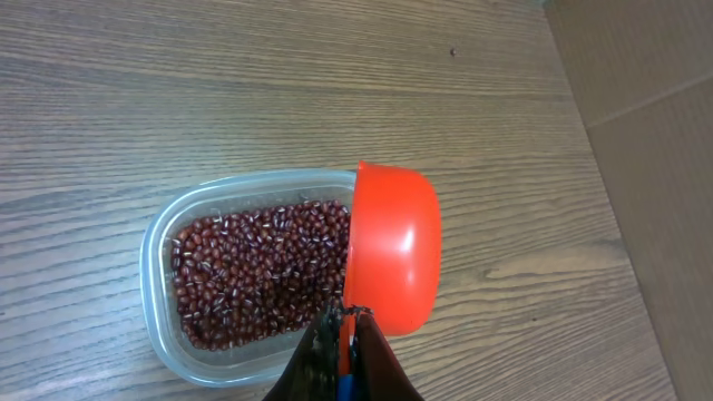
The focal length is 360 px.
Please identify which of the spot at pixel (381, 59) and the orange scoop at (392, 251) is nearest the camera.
the orange scoop at (392, 251)
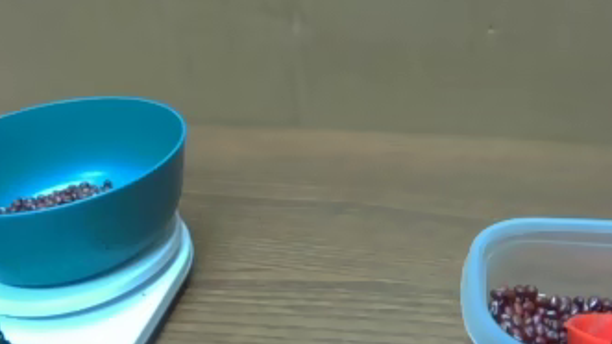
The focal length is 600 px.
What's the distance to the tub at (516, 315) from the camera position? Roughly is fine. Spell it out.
thirty-three centimetres
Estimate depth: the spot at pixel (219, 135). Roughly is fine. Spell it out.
sixty-five centimetres
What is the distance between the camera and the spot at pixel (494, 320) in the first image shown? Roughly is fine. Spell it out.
thirty-six centimetres
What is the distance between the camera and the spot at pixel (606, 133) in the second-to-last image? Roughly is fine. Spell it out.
fifty centimetres
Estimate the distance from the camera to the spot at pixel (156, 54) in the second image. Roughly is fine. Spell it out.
sixty-six centimetres
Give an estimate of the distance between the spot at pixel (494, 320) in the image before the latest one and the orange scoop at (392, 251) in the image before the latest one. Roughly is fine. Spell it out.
twenty-nine centimetres
